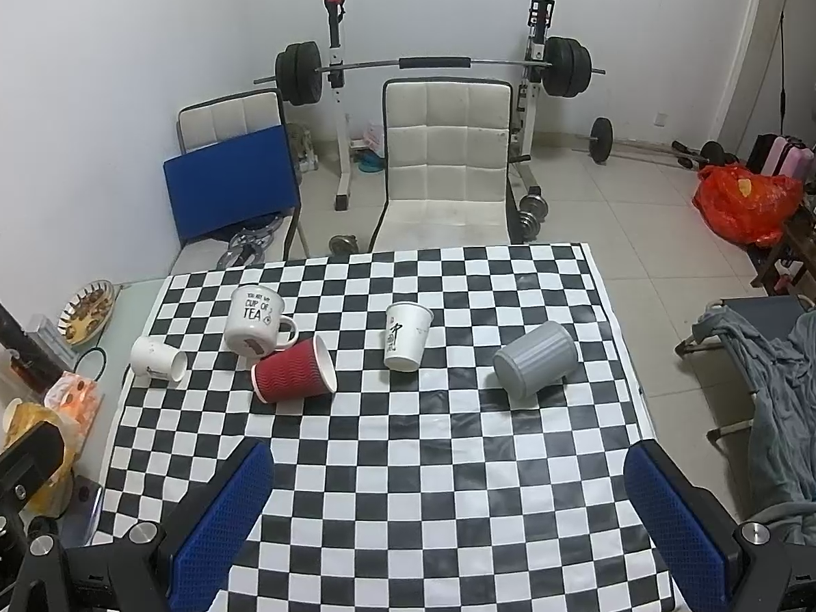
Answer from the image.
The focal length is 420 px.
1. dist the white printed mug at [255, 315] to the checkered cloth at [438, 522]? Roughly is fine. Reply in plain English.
As the crow flies, the white printed mug at [255, 315] to the checkered cloth at [438, 522] is 0.41 m.
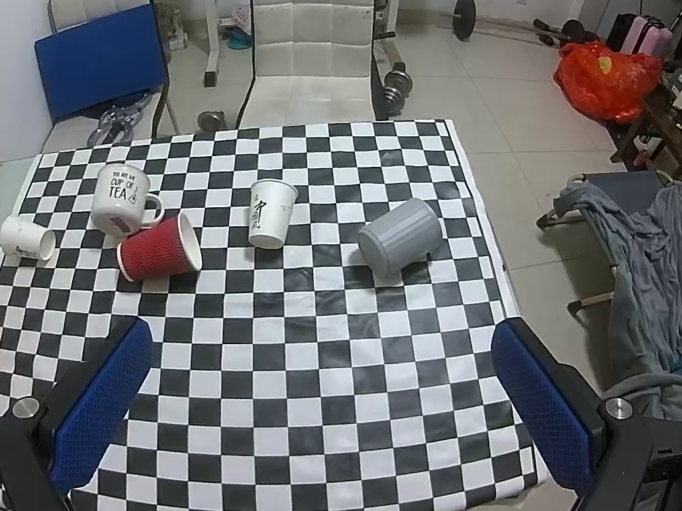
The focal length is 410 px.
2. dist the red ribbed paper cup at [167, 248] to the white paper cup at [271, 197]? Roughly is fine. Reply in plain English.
As the crow flies, the red ribbed paper cup at [167, 248] to the white paper cup at [271, 197] is 0.17 m.
